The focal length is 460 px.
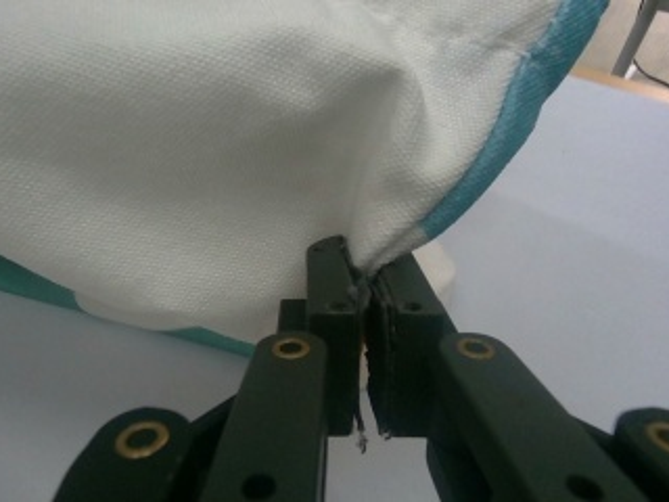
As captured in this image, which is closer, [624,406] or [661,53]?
[624,406]

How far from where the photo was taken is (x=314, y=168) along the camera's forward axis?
111mm

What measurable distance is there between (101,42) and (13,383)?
156 mm

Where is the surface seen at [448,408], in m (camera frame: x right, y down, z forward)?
(0.017, 0.023, 0.068)

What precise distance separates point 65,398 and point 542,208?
244 mm

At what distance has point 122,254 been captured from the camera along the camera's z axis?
0.390 ft

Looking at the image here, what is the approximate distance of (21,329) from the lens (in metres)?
0.196

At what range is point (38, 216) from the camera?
4.43 inches

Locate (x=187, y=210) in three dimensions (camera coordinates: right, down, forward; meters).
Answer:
(-0.039, -0.011, 0.118)

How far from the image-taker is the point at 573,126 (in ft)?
0.970

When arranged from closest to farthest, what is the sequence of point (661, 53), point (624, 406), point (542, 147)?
1. point (624, 406)
2. point (542, 147)
3. point (661, 53)

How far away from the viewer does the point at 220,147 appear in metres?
0.103

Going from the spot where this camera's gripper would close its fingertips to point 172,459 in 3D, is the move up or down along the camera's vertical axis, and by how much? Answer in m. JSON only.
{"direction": "down", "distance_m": 0.018}

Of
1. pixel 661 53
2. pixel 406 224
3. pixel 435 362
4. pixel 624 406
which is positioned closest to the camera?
pixel 435 362

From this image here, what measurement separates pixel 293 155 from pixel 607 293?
0.577 feet

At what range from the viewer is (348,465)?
0.163 metres

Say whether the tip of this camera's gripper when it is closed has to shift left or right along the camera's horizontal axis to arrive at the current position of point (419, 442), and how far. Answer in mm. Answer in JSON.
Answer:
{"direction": "right", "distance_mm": 27}

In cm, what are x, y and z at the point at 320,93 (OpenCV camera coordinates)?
(-0.3, -3.3, 9.5)

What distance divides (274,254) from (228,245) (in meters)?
0.013

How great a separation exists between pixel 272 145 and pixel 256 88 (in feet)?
0.048

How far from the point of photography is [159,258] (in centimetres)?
12.1

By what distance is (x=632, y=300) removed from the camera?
0.690ft

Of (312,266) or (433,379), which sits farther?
(312,266)

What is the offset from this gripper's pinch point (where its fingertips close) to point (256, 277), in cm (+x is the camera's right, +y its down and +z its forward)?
(-2.6, 0.1, 1.2)

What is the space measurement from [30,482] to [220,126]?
15.0cm

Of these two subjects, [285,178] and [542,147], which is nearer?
[285,178]

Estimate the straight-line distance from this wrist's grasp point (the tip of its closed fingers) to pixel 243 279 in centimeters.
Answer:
3.2
